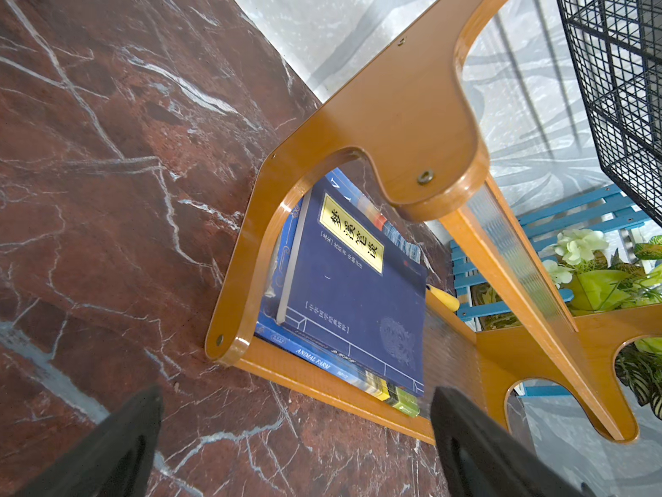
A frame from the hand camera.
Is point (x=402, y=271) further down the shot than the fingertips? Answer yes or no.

No.

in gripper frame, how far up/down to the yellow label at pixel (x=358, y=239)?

Down by 3.1 cm.

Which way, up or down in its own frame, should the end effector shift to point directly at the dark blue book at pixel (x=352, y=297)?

Down.

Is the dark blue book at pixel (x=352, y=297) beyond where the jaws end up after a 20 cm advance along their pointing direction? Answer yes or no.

No.

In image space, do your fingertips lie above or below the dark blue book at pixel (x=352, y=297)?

Below.

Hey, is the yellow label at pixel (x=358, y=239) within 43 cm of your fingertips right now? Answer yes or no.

Yes.

